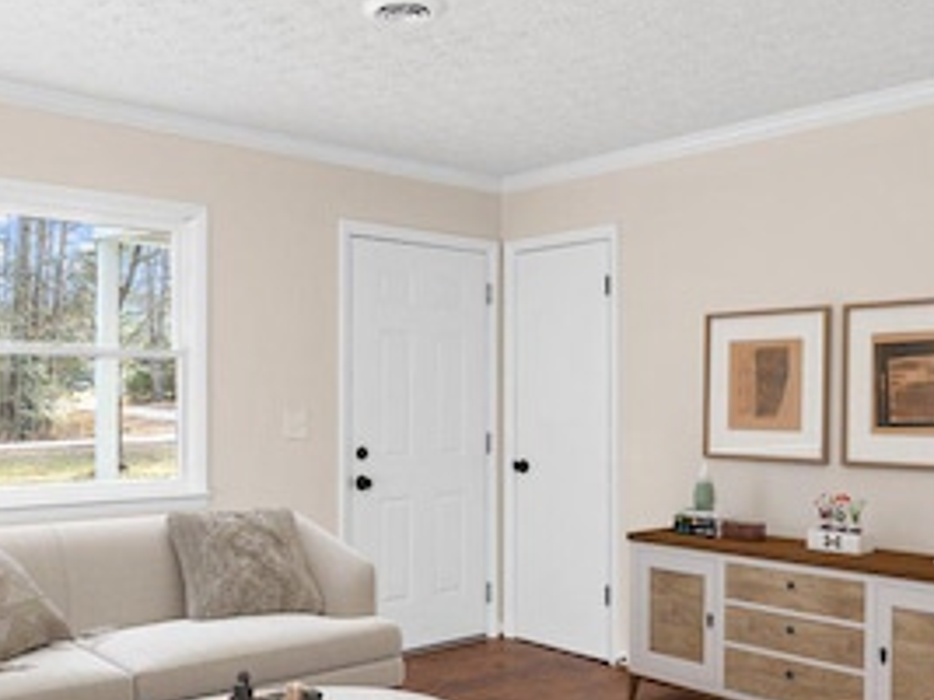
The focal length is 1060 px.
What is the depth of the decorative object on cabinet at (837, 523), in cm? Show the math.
Opposite edges: (804, 536), (868, 536)
True size ~ 24.5 cm
Apparent size = 868 - 804 = 64 px
Distance = focal length * true size / apparent size = 1060 * 24.5 / 64 = 405.8 cm
